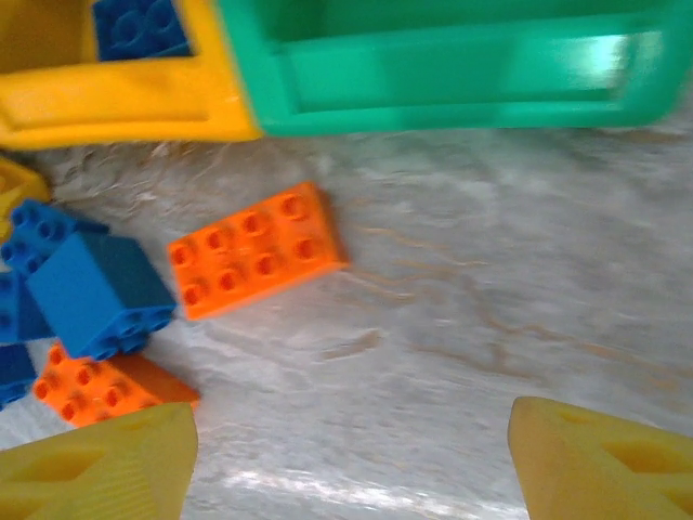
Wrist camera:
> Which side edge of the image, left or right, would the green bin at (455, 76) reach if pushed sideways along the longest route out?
Left.
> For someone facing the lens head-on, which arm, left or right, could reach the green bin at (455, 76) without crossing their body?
Left.
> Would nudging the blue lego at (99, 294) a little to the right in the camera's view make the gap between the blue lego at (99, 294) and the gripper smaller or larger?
Smaller.
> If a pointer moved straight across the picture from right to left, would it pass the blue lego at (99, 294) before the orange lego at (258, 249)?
No.
